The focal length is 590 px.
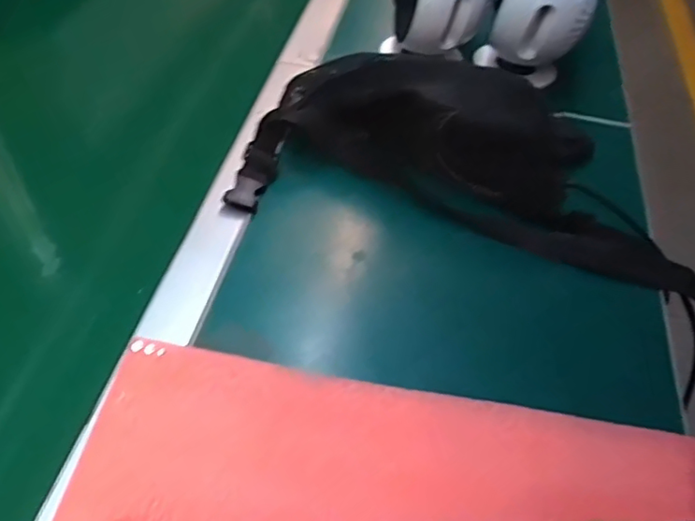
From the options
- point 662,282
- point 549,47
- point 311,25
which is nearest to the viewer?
point 662,282

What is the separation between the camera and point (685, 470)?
15.13 inches

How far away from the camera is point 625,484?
0.38 m

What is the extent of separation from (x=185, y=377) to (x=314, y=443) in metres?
0.09

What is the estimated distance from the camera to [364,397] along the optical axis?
0.39m

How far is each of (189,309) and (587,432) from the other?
28.5cm

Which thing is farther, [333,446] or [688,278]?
[688,278]

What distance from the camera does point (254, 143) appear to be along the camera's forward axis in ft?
1.73

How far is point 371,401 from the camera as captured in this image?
1.276ft

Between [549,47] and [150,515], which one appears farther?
[549,47]

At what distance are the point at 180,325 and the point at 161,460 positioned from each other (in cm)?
10.3

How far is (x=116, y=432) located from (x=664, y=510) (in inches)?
13.26

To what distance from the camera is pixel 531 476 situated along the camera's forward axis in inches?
14.84

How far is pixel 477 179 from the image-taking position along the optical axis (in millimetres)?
534

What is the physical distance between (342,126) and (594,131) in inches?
10.34

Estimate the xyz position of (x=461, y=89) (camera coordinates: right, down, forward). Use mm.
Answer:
(99, -149, 517)

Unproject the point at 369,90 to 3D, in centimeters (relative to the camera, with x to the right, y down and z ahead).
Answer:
(2.0, -15.5, 53.9)

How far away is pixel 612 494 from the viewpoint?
1.229 feet

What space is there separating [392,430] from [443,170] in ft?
0.84

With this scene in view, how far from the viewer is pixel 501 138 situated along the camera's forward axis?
20.30 inches

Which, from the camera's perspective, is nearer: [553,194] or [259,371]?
[259,371]

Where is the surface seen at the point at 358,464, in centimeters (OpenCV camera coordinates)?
(0.7, 12.5, 36.4)

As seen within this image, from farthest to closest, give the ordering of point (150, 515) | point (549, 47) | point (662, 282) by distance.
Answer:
point (549, 47) → point (662, 282) → point (150, 515)
